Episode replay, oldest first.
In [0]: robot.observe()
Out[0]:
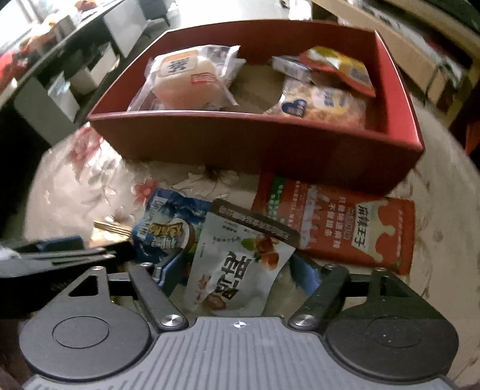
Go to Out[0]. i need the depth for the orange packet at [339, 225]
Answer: 14.7 cm
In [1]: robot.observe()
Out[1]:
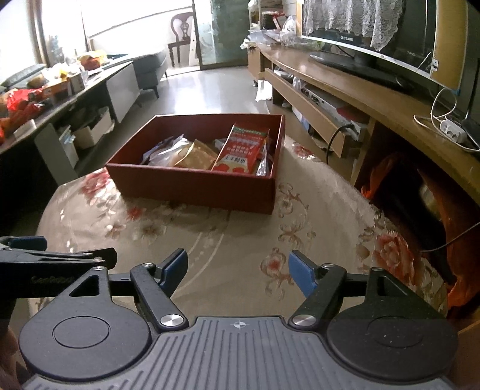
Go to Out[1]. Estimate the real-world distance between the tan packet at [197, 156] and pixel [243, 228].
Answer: 12.7 cm
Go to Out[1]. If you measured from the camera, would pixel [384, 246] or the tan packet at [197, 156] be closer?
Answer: Pixel [384, 246]
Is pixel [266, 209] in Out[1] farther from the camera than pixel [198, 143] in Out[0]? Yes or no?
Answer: Yes
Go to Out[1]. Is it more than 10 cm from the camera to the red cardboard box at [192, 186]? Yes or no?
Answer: Yes
